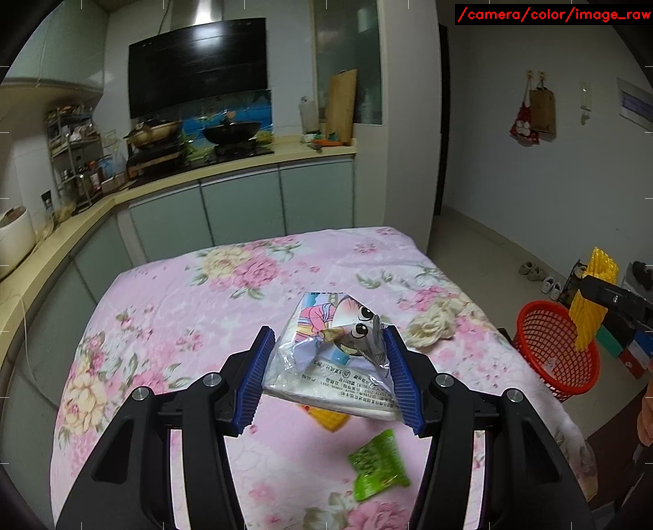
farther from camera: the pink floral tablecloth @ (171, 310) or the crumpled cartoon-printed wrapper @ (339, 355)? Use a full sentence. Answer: Between the pink floral tablecloth @ (171, 310) and the crumpled cartoon-printed wrapper @ (339, 355), the more distant from the lens is the pink floral tablecloth.
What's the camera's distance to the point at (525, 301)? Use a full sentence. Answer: The depth of the point at (525, 301) is 1261 mm.
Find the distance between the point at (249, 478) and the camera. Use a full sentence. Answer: In this image, the depth of the point at (249, 478) is roughly 164 mm.
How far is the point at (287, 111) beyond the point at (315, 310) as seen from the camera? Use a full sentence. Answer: The point at (287, 111) sits deeper in the scene than the point at (315, 310), by 1284 mm.
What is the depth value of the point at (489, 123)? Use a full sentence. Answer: In this image, the depth of the point at (489, 123) is roughly 1534 mm.
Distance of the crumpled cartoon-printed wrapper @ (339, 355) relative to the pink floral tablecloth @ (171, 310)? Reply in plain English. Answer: Straight-line distance, the pink floral tablecloth @ (171, 310) to the crumpled cartoon-printed wrapper @ (339, 355): 358 mm.
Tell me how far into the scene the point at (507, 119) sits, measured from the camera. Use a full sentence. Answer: The point at (507, 119) sits 1349 mm from the camera.
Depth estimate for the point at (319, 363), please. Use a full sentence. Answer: The point at (319, 363) is at a depth of 94 mm.
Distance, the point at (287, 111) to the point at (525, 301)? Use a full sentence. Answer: The Euclidean distance from the point at (287, 111) to the point at (525, 301) measures 2001 mm.
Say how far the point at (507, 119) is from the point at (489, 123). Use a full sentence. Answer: The point at (507, 119) and the point at (489, 123) sit about 201 mm from each other.
